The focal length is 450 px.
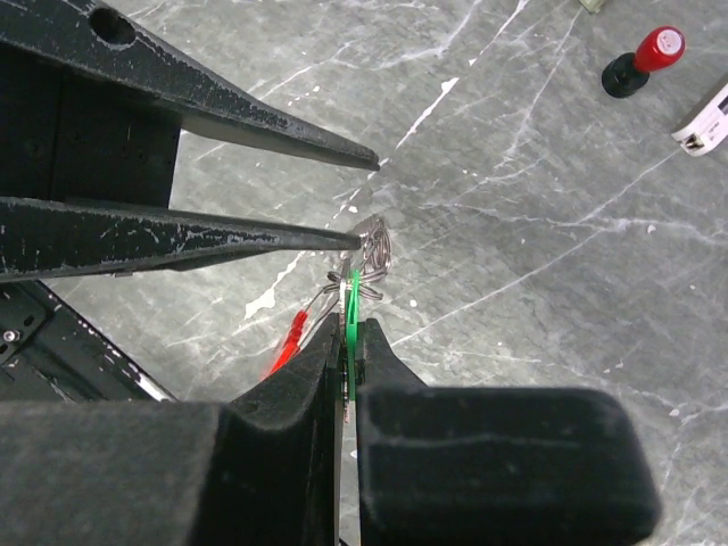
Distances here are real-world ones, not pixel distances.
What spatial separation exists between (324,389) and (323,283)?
0.36m

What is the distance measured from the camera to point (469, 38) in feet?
1.53

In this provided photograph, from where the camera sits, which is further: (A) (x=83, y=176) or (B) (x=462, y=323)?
(B) (x=462, y=323)

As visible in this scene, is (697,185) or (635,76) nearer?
(635,76)

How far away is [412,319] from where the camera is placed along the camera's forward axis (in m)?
0.45

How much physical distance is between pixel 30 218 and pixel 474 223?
401 millimetres

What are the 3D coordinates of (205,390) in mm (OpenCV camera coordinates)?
(-164, 118, 436)

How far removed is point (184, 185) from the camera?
442 mm

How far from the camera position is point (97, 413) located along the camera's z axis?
34 mm

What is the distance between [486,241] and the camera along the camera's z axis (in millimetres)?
458

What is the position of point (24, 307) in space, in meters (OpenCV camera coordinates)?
(-0.331, 0.036, 0.420)

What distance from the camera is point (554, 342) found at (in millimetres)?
459

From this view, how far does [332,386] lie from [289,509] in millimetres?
36

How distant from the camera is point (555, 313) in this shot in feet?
1.51

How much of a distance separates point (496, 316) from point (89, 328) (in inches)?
15.85

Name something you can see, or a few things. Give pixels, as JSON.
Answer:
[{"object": "green key", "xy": [354, 298]}]

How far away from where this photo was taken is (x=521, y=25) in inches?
18.47
